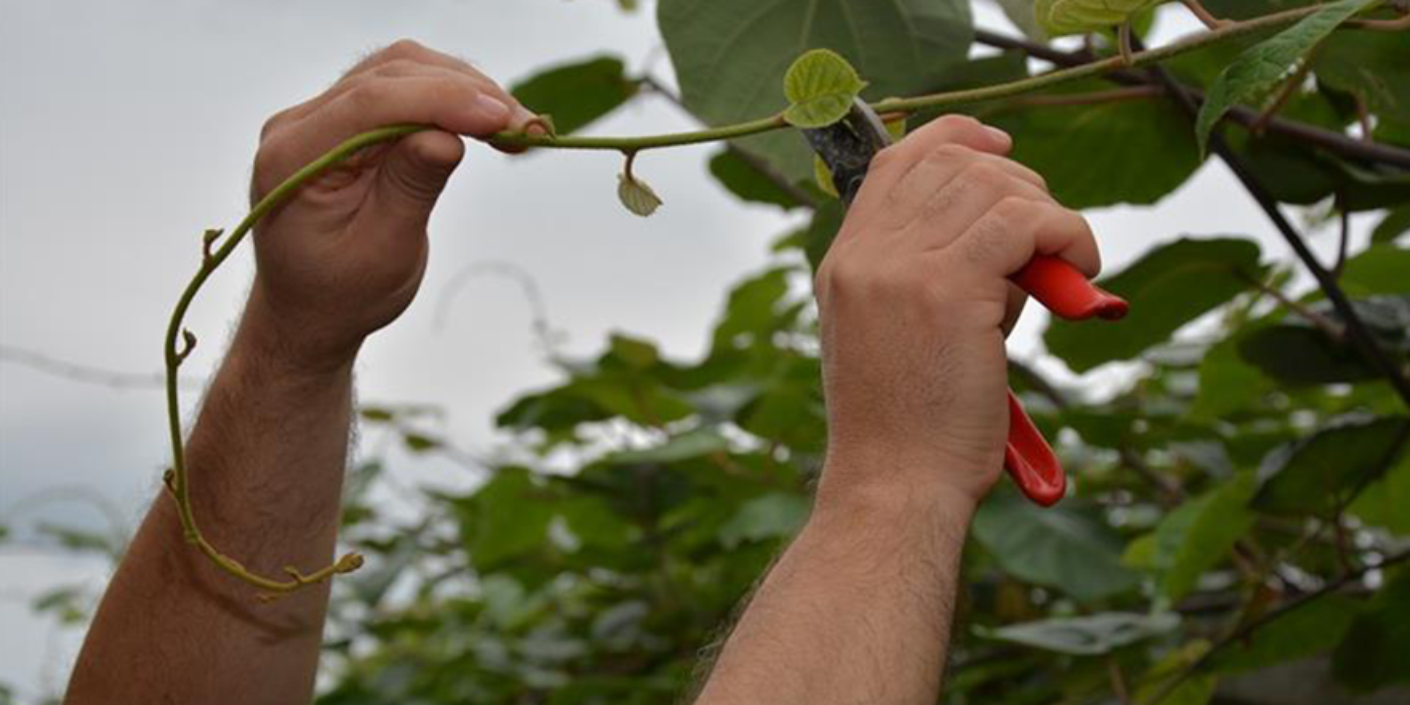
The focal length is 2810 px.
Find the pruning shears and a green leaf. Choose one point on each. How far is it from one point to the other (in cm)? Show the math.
Pruning shears: pixel (1034, 277), depth ~ 111.0 cm
Green leaf: pixel (1159, 300), depth ~ 168.7 cm
Difference in the image plane ~ 14.3 cm
Depth difference = 168.7 - 111.0 = 57.7 cm
Total distance = sqrt(difference in the image plane**2 + depth difference**2) = sqrt(14.3**2 + 57.7**2) = 59.4 cm
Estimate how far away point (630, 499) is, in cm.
223.9
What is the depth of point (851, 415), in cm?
113.6
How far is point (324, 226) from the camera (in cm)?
137.5
